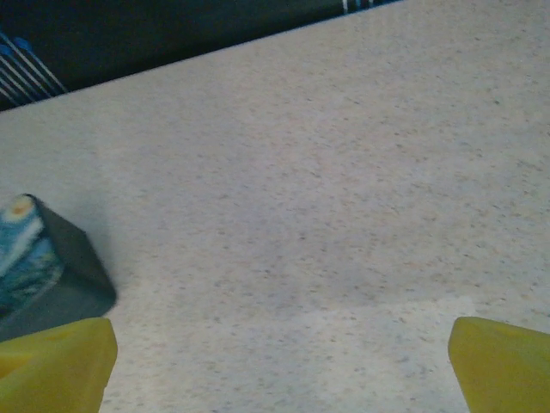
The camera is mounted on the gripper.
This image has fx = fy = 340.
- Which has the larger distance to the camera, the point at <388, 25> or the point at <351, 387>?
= point at <388, 25>
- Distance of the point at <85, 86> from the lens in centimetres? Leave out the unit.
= 60
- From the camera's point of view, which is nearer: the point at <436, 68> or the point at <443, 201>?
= point at <443, 201>
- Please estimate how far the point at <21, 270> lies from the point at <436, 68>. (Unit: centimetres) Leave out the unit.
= 45
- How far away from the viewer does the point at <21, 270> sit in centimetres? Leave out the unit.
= 27
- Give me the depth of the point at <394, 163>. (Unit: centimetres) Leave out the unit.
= 32
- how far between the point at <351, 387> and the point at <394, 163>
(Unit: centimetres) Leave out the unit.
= 20
